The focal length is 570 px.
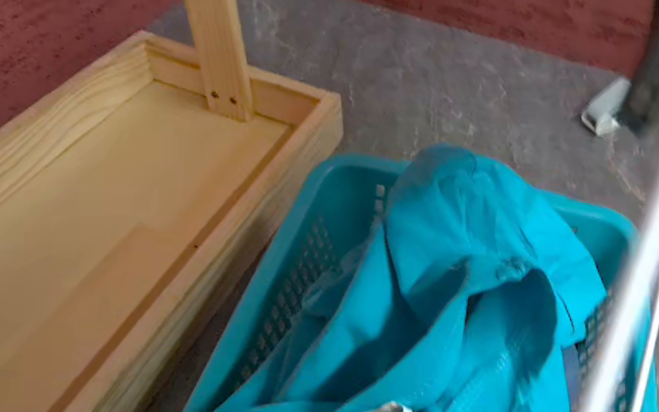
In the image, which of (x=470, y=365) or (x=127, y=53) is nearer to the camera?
(x=470, y=365)

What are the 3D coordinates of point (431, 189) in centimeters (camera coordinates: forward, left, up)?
(28.2, -5.2, 0.8)

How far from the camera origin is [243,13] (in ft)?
2.68

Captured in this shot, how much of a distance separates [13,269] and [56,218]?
5.4 cm

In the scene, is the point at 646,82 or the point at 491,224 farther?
the point at 491,224

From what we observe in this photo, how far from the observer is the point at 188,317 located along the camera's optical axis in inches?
18.52

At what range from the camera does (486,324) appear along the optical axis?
247mm

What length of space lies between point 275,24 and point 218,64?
204 mm

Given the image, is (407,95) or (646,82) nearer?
(646,82)

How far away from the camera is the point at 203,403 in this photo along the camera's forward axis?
33.6 centimetres

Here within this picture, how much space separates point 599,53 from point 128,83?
597 millimetres

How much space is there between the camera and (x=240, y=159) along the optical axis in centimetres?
61.9

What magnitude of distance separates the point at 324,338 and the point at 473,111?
0.47 m

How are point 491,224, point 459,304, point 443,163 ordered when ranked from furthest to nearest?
point 443,163, point 491,224, point 459,304

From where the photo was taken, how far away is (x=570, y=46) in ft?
2.53

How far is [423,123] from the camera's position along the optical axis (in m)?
0.66

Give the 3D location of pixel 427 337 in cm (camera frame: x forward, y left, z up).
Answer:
(23.7, -4.2, -5.2)

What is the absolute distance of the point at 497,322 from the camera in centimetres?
24.7

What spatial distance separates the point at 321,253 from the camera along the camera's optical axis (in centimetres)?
45.2

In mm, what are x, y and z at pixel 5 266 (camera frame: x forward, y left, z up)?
(542, 248, -46)

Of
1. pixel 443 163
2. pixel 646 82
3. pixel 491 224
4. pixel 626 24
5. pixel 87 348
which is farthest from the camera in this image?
pixel 626 24

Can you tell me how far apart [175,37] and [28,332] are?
398mm

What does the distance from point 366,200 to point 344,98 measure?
246 millimetres
